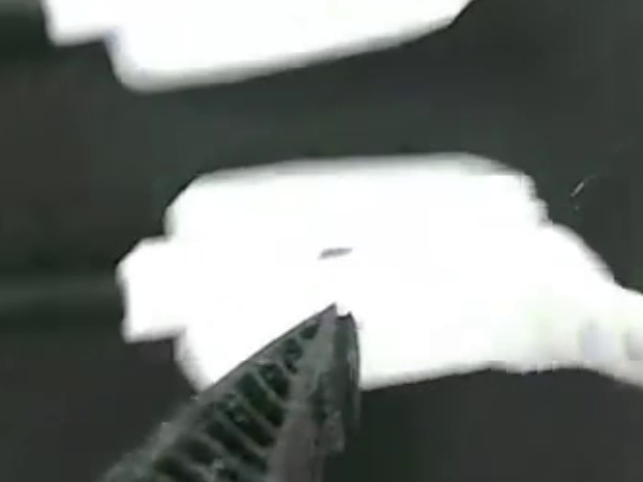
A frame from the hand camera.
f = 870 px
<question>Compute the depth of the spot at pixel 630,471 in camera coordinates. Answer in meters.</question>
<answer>0.174 meters</answer>
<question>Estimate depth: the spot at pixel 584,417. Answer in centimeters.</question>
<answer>16.9 centimeters</answer>
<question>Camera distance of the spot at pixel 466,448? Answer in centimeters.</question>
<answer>15.9 centimeters</answer>
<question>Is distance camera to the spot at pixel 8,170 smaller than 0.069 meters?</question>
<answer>No</answer>
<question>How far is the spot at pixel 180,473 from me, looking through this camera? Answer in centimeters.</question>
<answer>10.0 centimeters</answer>
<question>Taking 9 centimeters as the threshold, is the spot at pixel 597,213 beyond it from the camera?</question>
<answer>Yes</answer>
